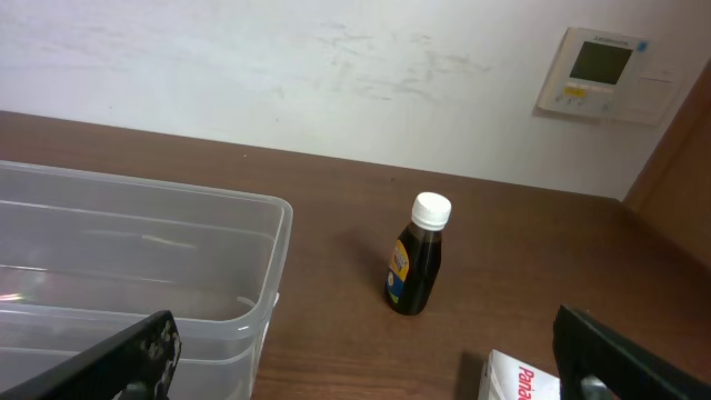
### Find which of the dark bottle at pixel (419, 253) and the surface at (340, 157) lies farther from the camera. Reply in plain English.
Of the dark bottle at pixel (419, 253) and the surface at (340, 157), the more remote from the camera is the surface at (340, 157).

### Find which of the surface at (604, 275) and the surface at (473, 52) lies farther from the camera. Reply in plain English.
Of the surface at (604, 275) and the surface at (473, 52), the more remote from the camera is the surface at (473, 52).

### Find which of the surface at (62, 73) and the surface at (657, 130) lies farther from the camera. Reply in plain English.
Of the surface at (62, 73) and the surface at (657, 130), the more remote from the camera is the surface at (657, 130).

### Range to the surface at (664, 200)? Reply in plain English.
Relative to the camera, the surface at (664, 200) sits at a depth of 25.0 inches.

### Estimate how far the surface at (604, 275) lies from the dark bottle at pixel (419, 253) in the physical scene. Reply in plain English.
A string stretched from the dark bottle at pixel (419, 253) to the surface at (604, 275) would measure 12.5 inches.

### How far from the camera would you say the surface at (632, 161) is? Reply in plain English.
The surface at (632, 161) appears at a camera distance of 26.5 inches.

